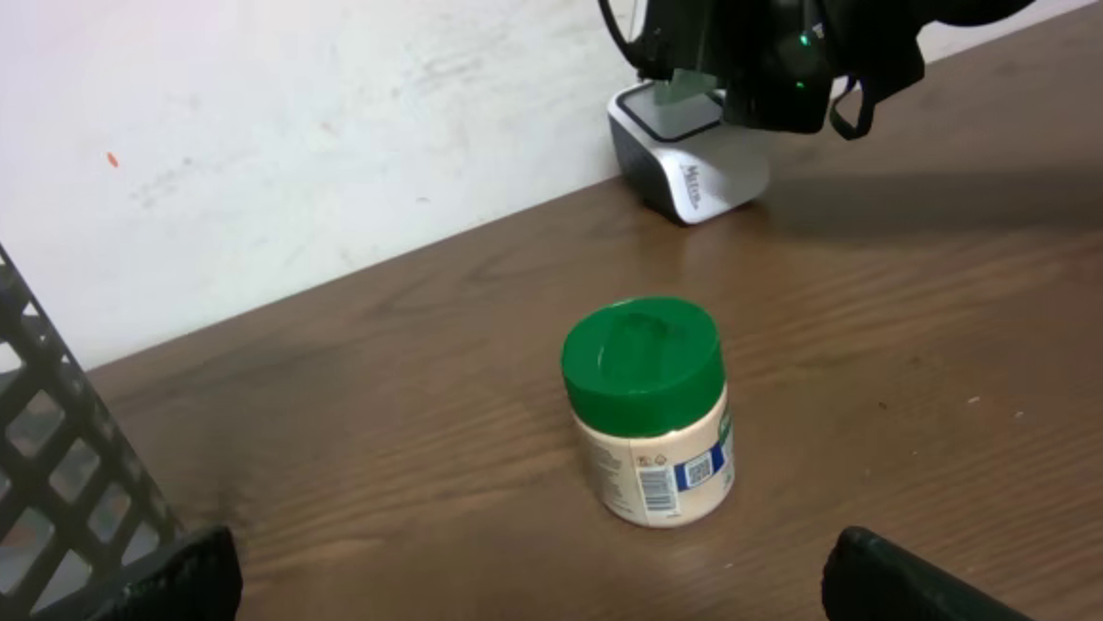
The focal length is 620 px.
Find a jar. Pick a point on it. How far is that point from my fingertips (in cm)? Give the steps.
Where the fingertips would meet: pixel (520, 560), depth ≈ 9.5 cm
Jar: pixel (642, 363), depth ≈ 24.6 cm
Forward = object depth - fingertip depth = 24.6 - 9.5 = 15.1 cm
Right of the fingertips ≈ 4.7 cm
Down from the fingertips ≈ -2.5 cm
Total distance = sqrt(forward^2 + right^2 + down^2) = sqrt(15.1^2 + 4.7^2 + (-2.5)^2) = 16.0 cm
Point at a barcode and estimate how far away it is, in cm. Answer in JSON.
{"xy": [659, 490], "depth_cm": 26.0}
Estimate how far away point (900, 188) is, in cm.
45.9
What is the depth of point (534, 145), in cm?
58.4
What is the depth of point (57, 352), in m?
0.23
